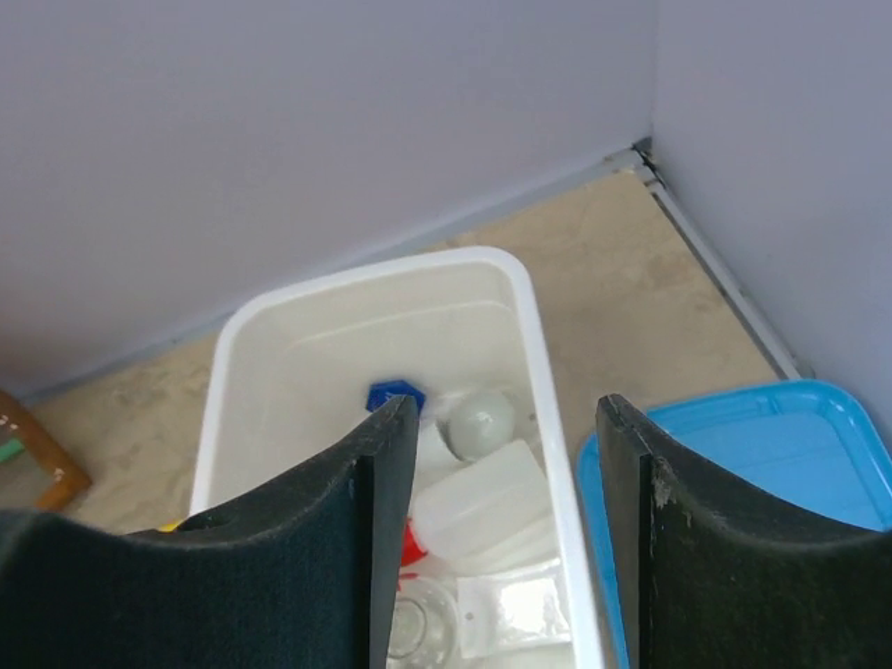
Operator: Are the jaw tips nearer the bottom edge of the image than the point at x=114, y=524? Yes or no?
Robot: No.
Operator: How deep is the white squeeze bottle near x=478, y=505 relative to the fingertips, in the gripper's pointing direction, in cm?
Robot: ~12cm.
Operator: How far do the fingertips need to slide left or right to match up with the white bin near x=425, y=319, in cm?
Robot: Left: 7cm.
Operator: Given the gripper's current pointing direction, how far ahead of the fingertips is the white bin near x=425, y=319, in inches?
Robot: ~9in.
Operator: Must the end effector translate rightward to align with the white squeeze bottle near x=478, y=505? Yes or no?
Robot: No.
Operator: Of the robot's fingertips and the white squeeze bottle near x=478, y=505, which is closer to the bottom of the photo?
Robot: The white squeeze bottle near x=478, y=505.
